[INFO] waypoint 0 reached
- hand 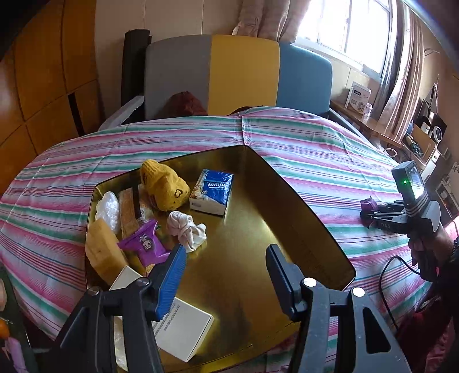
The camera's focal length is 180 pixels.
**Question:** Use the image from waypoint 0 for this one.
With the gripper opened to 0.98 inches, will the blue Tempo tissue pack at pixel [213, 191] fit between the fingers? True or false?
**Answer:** False.

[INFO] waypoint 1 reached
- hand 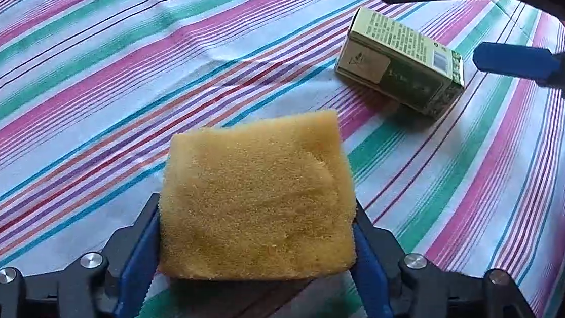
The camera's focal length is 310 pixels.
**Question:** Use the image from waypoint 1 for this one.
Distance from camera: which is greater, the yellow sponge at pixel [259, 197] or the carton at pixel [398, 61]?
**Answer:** The carton.

